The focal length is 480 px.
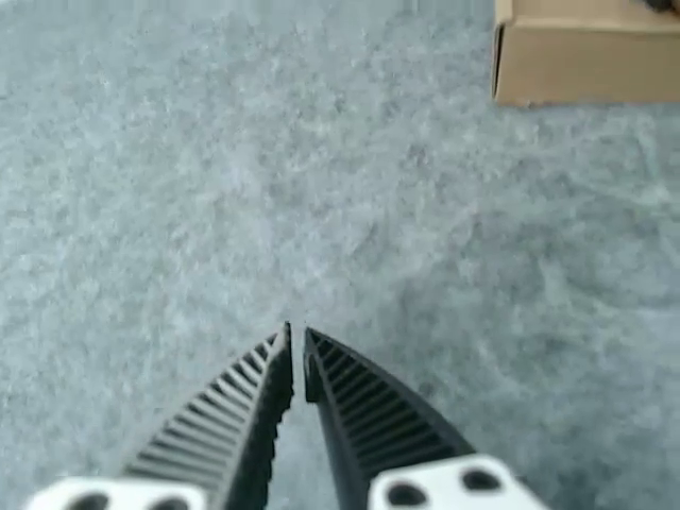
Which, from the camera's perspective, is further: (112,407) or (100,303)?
(100,303)

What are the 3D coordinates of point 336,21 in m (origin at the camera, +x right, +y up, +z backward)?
(-0.002, 0.127, -0.260)

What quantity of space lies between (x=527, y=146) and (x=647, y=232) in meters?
0.06

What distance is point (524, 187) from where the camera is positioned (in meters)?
0.19

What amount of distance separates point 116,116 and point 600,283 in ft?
0.83

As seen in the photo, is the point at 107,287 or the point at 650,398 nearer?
the point at 650,398

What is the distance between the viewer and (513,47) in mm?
181

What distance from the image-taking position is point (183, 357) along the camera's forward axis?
19.4cm

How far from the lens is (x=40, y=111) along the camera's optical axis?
0.932ft

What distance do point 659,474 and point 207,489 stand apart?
13.7 centimetres

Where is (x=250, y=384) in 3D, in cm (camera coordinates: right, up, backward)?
(-1.9, -2.7, -10.0)

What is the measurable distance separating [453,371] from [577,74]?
0.12 m

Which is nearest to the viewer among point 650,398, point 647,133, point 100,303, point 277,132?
point 650,398

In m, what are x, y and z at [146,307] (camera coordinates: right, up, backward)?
(-0.084, -0.022, -0.208)

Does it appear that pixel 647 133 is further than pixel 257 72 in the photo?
No

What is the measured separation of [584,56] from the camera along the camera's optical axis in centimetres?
17.8

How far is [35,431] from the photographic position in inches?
7.67

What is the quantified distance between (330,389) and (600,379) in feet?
0.34

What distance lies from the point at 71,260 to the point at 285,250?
107mm

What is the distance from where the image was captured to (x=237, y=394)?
0.10 meters

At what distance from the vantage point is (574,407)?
15.5 centimetres

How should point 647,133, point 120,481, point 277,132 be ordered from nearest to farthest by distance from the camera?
point 120,481 → point 647,133 → point 277,132

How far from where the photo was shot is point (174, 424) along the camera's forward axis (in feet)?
0.29
